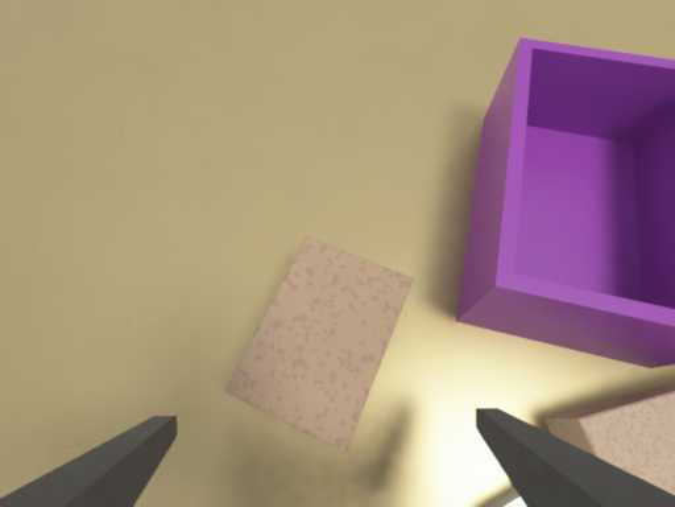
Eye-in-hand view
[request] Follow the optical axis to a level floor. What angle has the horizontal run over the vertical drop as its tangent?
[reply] About 24 degrees
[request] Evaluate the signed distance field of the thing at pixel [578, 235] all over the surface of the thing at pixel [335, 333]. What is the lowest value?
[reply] About 2.9 centimetres
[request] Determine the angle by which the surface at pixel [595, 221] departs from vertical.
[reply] About 90 degrees
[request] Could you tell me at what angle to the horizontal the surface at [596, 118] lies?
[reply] About 90 degrees
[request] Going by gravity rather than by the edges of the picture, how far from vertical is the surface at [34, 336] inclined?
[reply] About 90 degrees
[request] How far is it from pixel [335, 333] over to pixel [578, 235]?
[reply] About 14.9 centimetres
